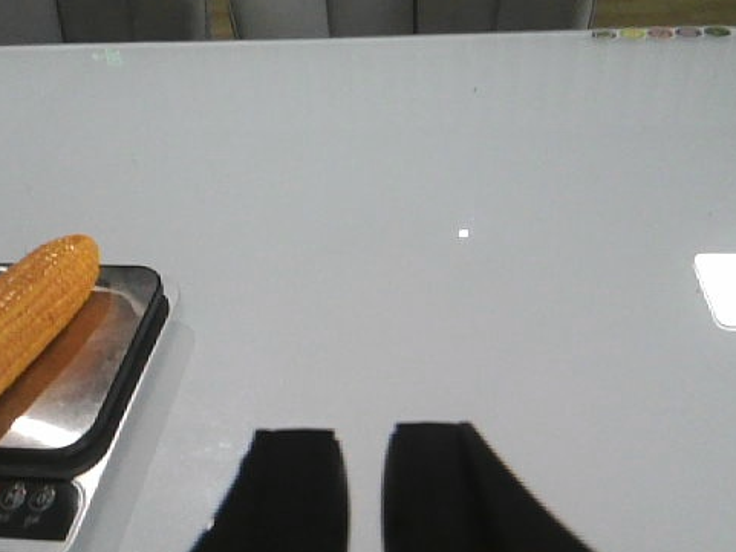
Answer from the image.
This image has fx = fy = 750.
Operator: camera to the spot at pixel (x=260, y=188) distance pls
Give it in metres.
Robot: 0.604m.
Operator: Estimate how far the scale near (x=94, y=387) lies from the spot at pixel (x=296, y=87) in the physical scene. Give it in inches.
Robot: 17.2in.
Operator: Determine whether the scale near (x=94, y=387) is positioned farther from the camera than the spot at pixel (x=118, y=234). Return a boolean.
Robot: False
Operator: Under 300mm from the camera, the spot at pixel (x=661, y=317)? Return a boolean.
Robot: False
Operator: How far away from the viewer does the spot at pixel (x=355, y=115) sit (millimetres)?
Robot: 694mm.
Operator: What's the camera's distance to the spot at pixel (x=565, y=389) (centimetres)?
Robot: 43.0cm.
